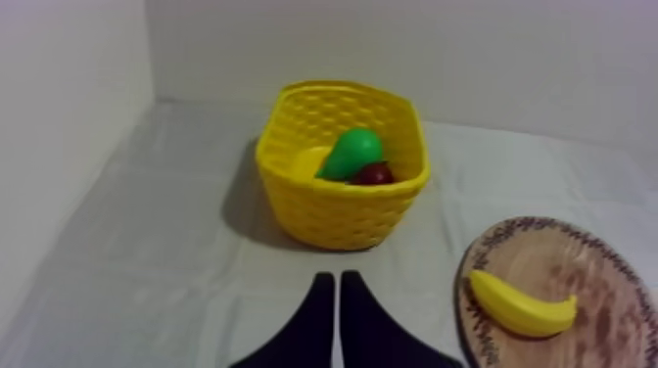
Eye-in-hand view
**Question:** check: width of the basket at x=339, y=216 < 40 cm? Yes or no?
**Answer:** Yes

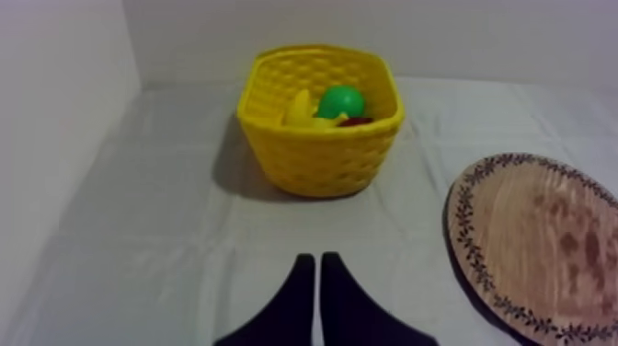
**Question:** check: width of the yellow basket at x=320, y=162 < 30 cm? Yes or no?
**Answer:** Yes

